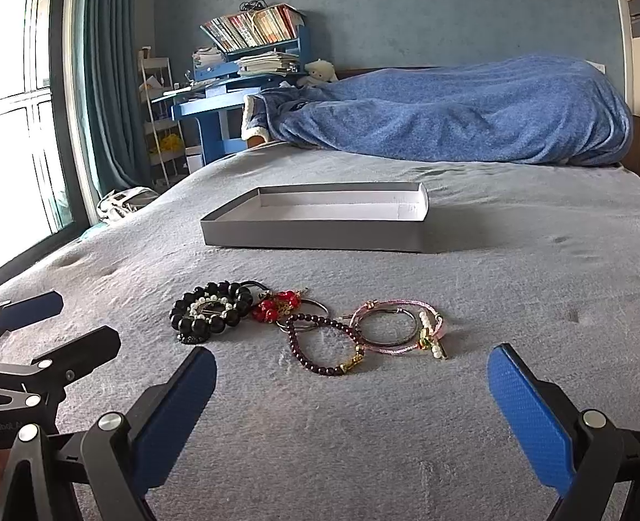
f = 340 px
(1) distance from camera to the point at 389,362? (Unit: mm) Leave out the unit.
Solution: 225
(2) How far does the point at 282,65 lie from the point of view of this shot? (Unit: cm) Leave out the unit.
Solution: 133.9
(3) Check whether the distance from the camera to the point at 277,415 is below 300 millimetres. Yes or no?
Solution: yes
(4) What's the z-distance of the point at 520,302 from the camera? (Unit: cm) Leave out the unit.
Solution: 26.3
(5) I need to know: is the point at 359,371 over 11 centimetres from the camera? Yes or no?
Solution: yes
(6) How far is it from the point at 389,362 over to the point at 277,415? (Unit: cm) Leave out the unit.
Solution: 8.6
